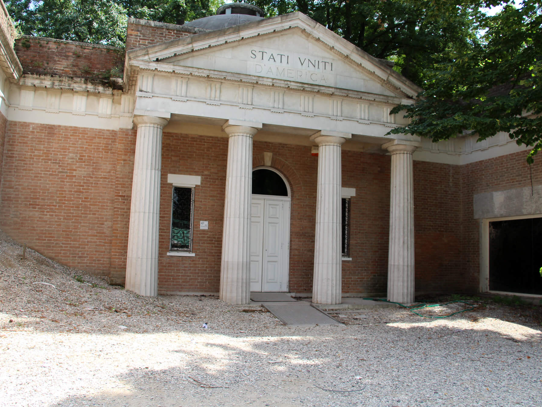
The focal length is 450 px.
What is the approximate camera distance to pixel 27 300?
8.11 m

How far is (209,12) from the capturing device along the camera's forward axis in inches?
942

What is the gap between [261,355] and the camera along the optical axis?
21.2ft

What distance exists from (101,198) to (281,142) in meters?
5.23

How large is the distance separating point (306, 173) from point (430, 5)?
5.49m

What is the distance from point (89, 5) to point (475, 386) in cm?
2198

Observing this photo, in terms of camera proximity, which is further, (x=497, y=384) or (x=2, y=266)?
(x=2, y=266)

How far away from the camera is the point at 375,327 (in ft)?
30.0

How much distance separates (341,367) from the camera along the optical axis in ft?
19.6

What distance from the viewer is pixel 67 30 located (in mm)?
20414

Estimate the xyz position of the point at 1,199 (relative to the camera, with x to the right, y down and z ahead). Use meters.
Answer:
(-6.78, -0.11, 11.42)

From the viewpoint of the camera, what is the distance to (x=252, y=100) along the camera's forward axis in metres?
11.1

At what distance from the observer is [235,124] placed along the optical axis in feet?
35.9

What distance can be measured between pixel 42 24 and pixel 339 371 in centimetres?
2196

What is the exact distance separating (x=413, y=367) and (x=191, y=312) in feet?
16.4

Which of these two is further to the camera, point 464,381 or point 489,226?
point 489,226

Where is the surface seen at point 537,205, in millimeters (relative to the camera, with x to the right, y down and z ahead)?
(7204, 62, 12198)

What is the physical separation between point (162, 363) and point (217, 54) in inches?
306

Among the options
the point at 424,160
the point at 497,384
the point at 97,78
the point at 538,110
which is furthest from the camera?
the point at 424,160

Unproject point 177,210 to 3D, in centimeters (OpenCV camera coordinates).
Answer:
(-257, 19, 1251)

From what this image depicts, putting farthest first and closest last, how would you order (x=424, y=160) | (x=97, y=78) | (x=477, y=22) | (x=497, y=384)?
(x=424, y=160), (x=97, y=78), (x=477, y=22), (x=497, y=384)

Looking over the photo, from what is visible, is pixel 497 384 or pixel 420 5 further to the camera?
pixel 420 5

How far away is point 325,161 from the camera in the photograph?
1169cm
